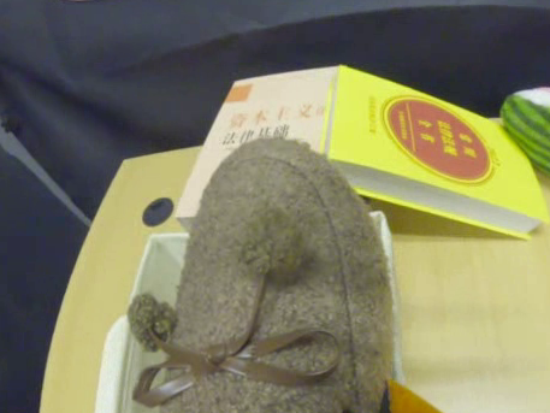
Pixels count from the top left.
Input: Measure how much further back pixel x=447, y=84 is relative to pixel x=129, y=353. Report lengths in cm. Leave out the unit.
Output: 34
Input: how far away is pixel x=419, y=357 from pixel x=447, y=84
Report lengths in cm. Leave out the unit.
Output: 51
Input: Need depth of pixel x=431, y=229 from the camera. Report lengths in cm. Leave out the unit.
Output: 44
